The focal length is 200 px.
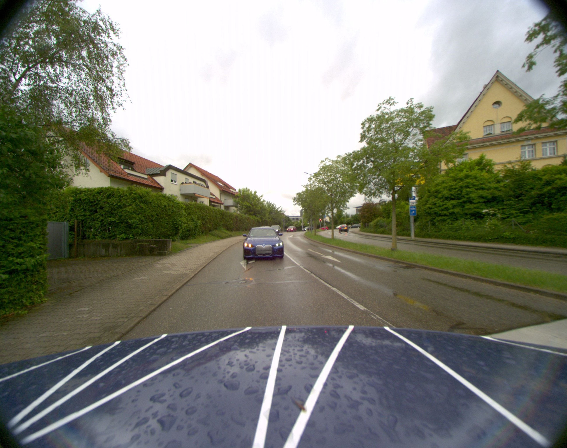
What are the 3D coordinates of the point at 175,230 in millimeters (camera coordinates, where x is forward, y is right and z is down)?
(12630, -6887, 286)

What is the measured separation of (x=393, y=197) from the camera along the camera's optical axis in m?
8.02

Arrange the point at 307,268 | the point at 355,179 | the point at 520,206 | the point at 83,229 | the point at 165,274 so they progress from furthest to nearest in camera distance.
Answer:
1. the point at 520,206
2. the point at 83,229
3. the point at 355,179
4. the point at 307,268
5. the point at 165,274

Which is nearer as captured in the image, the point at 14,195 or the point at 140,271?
the point at 14,195

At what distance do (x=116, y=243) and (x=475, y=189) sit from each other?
2535 cm

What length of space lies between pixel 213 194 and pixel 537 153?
149ft

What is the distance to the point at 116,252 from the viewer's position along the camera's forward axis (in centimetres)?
974

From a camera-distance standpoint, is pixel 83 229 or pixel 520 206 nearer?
pixel 83 229

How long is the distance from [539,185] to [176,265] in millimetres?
22440

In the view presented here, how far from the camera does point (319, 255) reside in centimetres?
1140

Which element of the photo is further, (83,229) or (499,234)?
(499,234)

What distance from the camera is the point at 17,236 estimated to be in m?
3.48

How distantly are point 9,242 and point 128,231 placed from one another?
720cm

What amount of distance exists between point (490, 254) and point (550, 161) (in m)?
20.4

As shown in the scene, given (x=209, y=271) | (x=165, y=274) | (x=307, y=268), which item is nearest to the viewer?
(x=165, y=274)

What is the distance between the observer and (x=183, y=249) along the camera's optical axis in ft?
40.1

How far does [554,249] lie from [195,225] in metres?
23.5

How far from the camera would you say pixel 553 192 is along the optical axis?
1228 centimetres

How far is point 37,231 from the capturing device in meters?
3.81

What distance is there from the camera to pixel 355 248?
1279 cm

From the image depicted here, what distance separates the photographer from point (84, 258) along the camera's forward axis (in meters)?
9.91

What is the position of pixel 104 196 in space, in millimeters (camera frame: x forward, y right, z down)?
(9893, -8934, -1463)

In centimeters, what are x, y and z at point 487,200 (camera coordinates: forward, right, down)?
(1578, 1606, -202)
